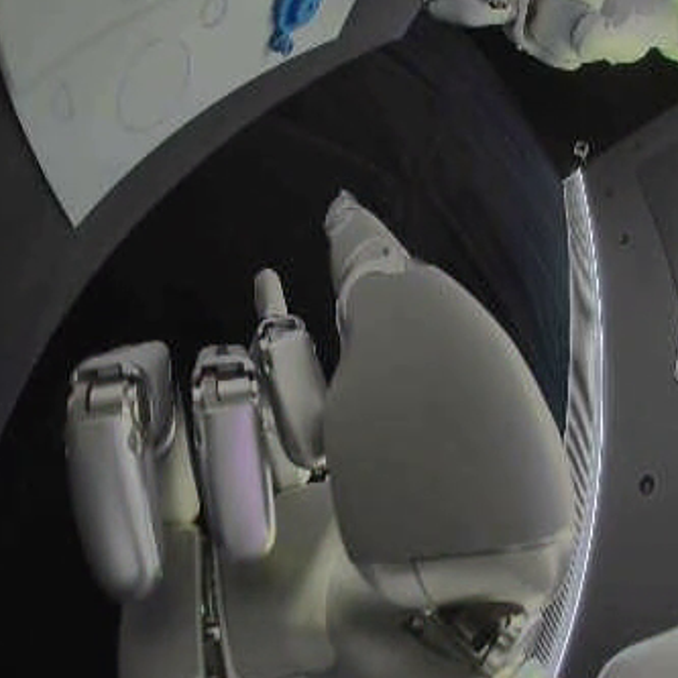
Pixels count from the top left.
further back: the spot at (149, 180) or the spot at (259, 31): the spot at (149, 180)
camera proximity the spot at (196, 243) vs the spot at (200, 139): the spot at (200, 139)
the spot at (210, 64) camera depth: 17.1 centimeters
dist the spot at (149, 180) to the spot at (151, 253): 6.5 centimeters
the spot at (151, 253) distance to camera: 25.3 centimeters
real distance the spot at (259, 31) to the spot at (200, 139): 11.6 centimeters
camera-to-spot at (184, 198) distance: 27.3 centimeters
